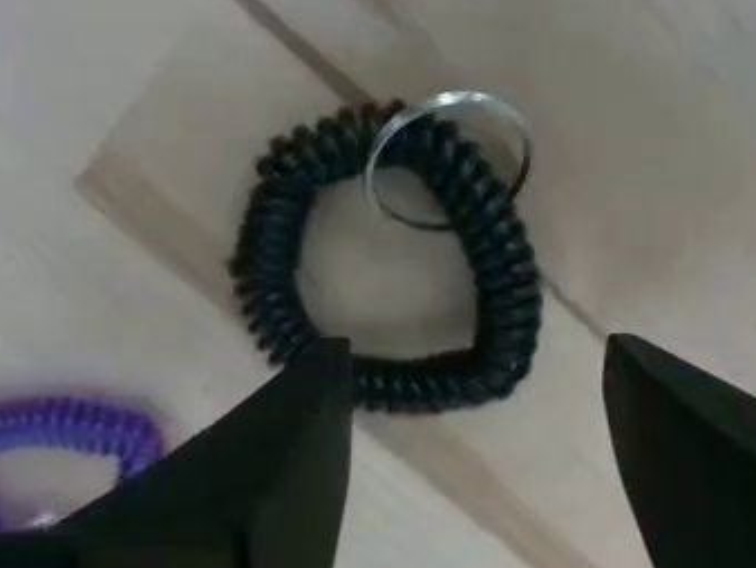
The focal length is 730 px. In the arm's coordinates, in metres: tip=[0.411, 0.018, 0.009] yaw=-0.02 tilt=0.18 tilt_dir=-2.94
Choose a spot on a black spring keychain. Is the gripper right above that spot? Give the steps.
Black spring keychain: at (390, 285)
Where the gripper would land: (497, 359)
Error right in the image ~ -0.019 m
Error up in the image ~ 0.007 m
Image right, in the arm's axes = (cos(yaw), sin(yaw)) = (cos(-0.02), sin(-0.02)) = (1.000, -0.020)
Image up, in the arm's axes = (-sin(yaw), cos(yaw)) = (0.020, 1.000)
Move = error right * image right + error up * image up = -0.019 * (1.000, -0.020) + 0.007 * (0.020, 1.000) = (-0.019, 0.007) m
New position = tip + move = (0.411, 0.018) + (-0.019, 0.007) = (0.392, 0.025) m
Length of the move = sqrt((-0.019)**2 + 0.007**2) = 0.02025 m
Lined up (within 0.02 m)? 0.02025 >= 0.02, so no
